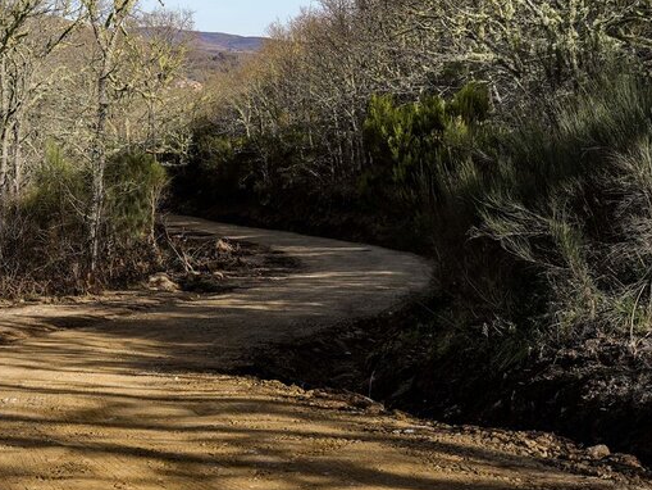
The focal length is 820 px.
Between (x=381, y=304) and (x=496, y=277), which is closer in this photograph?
(x=496, y=277)

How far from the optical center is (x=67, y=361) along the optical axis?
8182 mm

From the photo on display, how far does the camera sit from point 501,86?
19.6 m

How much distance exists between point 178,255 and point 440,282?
869 cm

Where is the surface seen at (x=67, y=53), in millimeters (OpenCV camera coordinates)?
(-10437, -7754, 31676)

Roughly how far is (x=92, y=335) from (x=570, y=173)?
5781mm

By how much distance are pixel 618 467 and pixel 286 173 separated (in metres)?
25.3

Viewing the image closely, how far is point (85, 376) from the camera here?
7.40m

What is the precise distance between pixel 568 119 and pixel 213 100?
33680 millimetres

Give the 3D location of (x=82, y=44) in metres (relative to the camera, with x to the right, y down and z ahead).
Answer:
(-8.45, -6.99, 27.31)

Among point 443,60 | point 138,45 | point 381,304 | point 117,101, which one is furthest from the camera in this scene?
point 138,45

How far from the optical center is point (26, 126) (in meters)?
25.5

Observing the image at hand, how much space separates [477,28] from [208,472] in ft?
42.2

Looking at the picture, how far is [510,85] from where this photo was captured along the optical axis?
57.5 ft

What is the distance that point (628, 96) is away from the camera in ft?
28.3

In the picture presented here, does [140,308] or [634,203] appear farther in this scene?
[140,308]

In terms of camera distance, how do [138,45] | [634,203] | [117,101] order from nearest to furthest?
[634,203], [117,101], [138,45]

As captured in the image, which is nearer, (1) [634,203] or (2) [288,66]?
(1) [634,203]

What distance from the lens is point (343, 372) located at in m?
8.79

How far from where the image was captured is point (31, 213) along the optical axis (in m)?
18.8

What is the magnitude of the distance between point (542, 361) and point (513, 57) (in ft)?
29.4

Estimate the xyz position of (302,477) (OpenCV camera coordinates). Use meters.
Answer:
(-0.15, 1.38, 4.98)

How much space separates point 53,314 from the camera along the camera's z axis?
11.2 m
